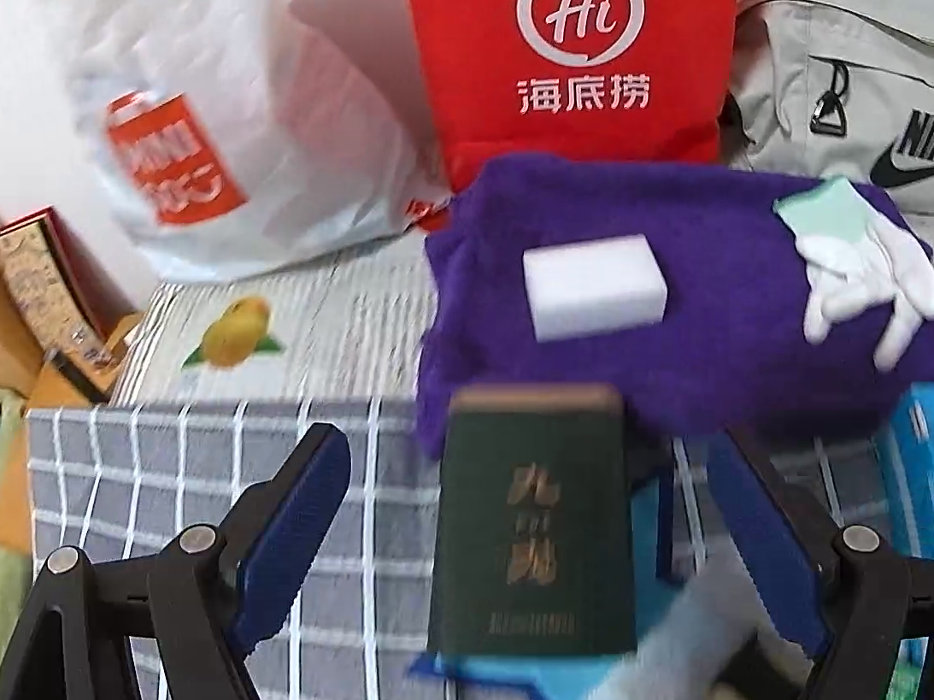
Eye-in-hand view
### For someone standing behind the camera and facing the same way, is the white sponge at (587, 288) to their right or left of the white drawstring pouch at (245, 150)?
right

### The gripper is over the white drawstring pouch at (245, 150) and must go to the white sponge at (587, 288). Which way across the image should it move, right or left?
right

### In which direction, left or right, would the beige Nike bag at (901, 103) travel across the frame if it were brought toward the middle?
left

